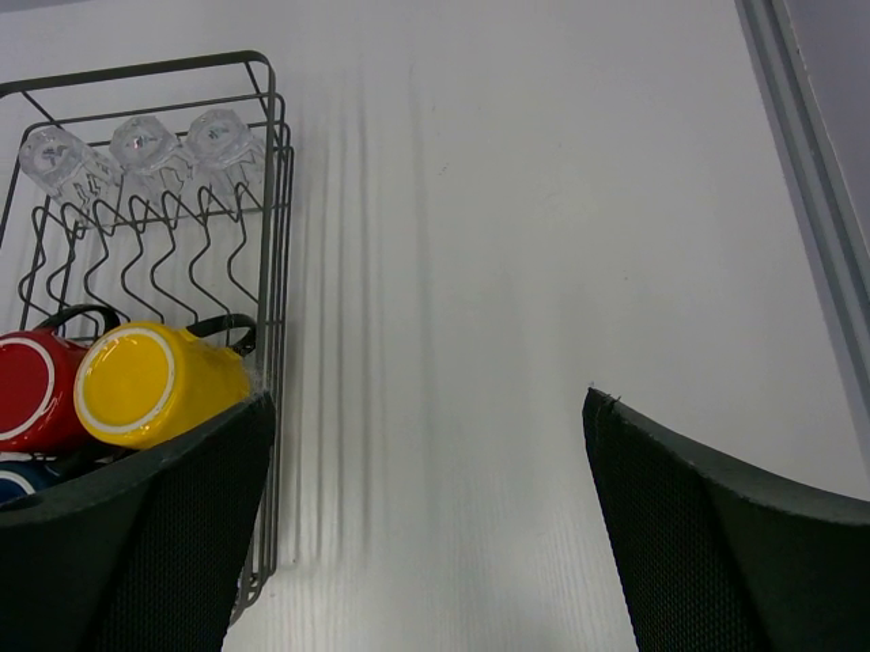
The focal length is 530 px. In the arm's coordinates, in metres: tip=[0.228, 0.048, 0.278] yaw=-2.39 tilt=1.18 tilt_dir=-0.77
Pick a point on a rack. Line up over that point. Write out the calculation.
Rack: at (282, 272)
Going straight down, the gripper lands at: (476, 462)
Offset right in the image ~ -0.165 m
Offset up in the image ~ 0.165 m
Image right, in the arm's axes = (cos(yaw), sin(yaw)) = (cos(-2.39), sin(-2.39)) = (-0.731, -0.683)
Image up, in the arm's axes = (-sin(yaw), cos(yaw)) = (0.683, -0.731)
Move = offset right * image right + offset up * image up = -0.165 * (-0.731, -0.683) + 0.165 * (0.683, -0.731) = (0.233, -0.008) m
Target = tip + move = (0.228, 0.048) + (0.233, -0.008) = (0.461, 0.040) m
Length of the move = sqrt(0.233**2 + (-0.008)**2) = 0.233 m
Lined up already (within 0.02 m)? 0.233 >= 0.02, so no
